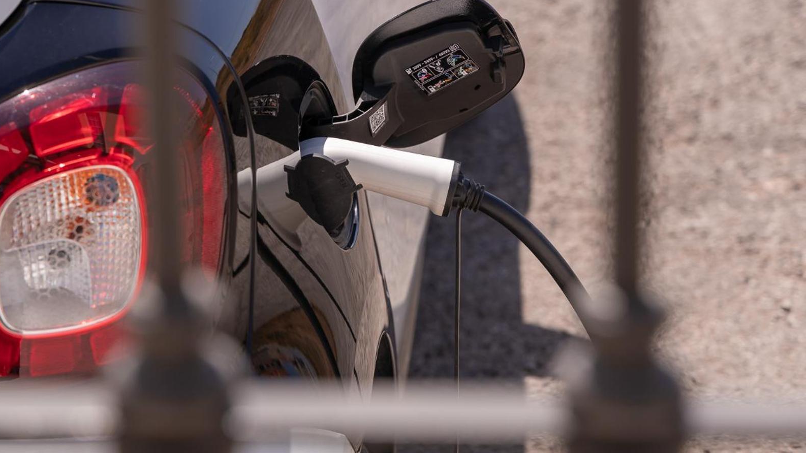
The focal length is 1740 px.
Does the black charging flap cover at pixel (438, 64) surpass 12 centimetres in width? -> yes
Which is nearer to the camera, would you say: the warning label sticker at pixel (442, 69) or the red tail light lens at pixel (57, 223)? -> red tail light lens
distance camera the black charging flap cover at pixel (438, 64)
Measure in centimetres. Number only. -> 175.7
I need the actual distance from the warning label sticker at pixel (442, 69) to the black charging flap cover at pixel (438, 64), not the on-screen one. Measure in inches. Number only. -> 0.3
